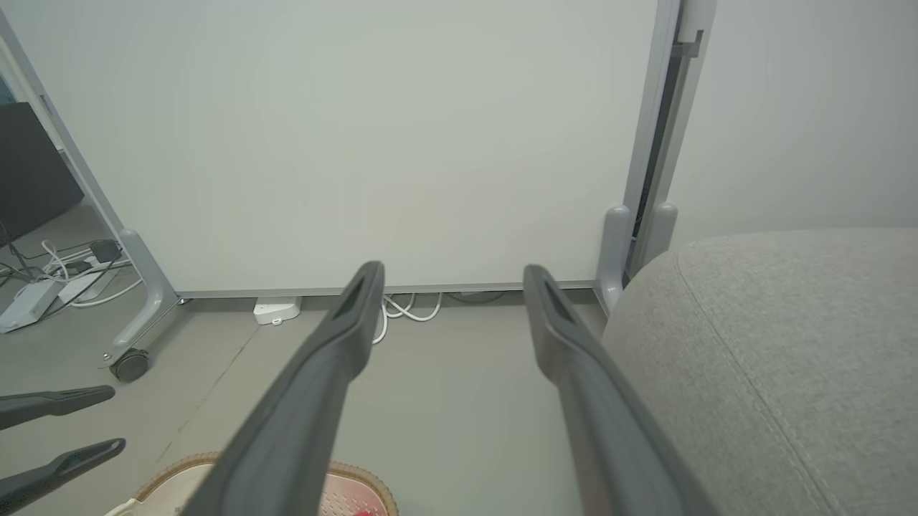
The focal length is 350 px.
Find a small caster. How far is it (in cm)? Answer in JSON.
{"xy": [132, 364], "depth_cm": 66.7}
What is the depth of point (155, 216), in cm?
67.1
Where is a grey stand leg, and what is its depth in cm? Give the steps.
Position in the image: (617, 231)
Edge pixels: (604, 311), (621, 206)
Size in the image = √((621 - 604)² + (311 - 206)²) = 106 px
True size ≈ 19.7 cm
Depth = focal length × true size / size in the image = 350 × 19.7 / 106 = 65.0 cm
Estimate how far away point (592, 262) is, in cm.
67.0
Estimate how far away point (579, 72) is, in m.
0.489
